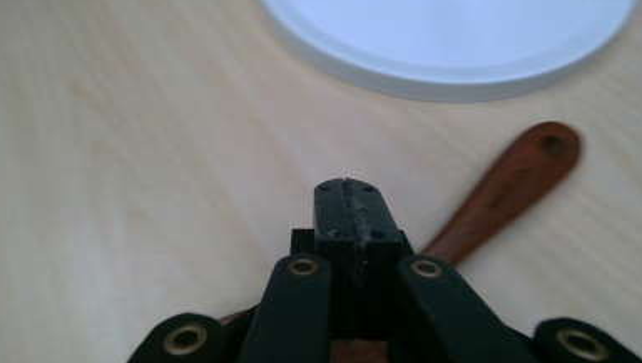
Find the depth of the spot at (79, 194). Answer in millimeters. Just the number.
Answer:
153
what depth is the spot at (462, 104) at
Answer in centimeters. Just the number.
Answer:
17.3
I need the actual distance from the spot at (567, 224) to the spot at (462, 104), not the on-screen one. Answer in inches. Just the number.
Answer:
2.7
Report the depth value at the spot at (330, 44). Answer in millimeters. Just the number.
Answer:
178
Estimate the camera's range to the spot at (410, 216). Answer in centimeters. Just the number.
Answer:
14.8
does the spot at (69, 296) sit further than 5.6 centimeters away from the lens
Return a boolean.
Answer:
true
